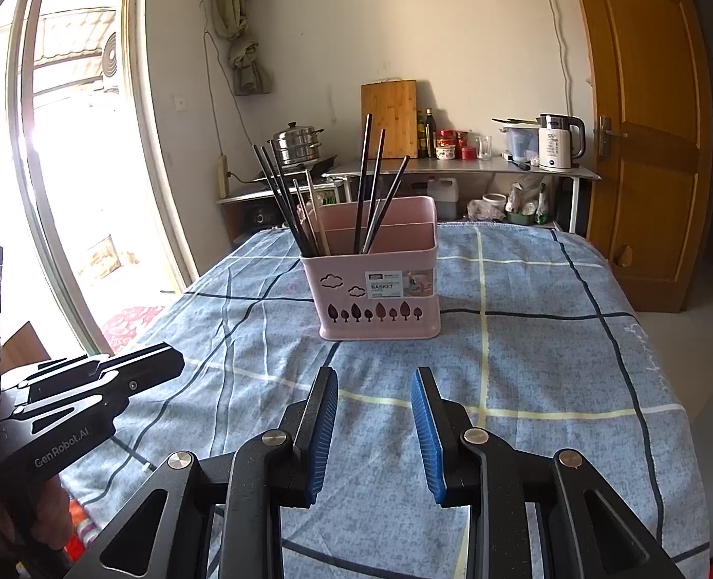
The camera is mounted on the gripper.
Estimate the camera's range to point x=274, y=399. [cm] The camera is 30.7cm from point x=274, y=399.
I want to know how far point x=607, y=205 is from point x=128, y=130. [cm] Around 232.0cm.
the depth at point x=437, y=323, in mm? It's about 362mm away.
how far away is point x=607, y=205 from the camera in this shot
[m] About 1.066m from the camera.
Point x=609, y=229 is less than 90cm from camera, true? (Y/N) N
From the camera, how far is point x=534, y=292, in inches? Depth: 15.3in.
